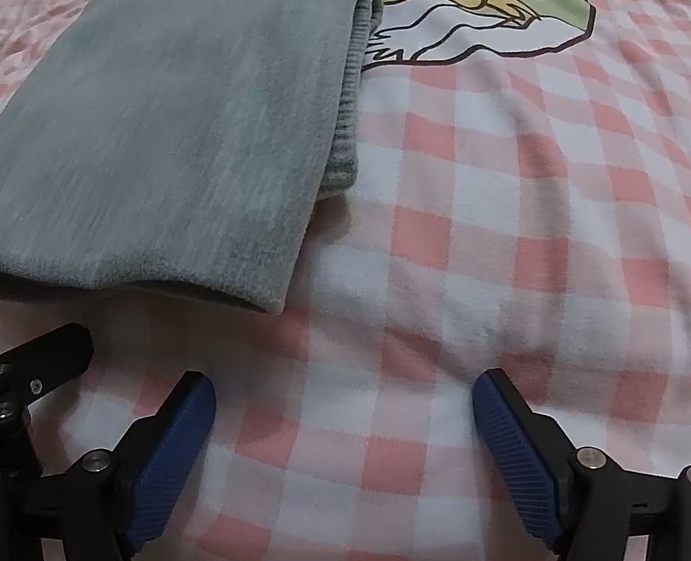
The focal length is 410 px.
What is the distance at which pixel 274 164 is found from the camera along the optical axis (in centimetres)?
8.1

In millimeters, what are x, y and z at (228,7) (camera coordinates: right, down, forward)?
(-39, -91, 112)

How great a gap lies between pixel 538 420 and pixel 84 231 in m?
0.12

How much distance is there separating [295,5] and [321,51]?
0.02 meters

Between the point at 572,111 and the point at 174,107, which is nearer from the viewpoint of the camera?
the point at 174,107

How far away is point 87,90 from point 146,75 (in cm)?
3.0

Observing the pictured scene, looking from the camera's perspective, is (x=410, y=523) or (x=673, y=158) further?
(x=673, y=158)

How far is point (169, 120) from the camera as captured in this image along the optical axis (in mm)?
95

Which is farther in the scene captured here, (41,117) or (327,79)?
(41,117)

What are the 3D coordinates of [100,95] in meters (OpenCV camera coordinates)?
(-0.085, -0.063, 0.114)

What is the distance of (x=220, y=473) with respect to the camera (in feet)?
0.32

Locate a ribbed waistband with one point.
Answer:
(346, 104)

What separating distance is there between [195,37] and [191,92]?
3.2 cm

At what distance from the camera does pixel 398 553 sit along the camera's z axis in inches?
3.39

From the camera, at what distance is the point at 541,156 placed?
0.374 ft

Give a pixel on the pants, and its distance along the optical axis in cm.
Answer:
[185,104], 9.5 cm

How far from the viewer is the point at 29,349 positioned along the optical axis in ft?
0.33

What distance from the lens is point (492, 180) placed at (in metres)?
0.11

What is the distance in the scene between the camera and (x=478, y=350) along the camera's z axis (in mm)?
98
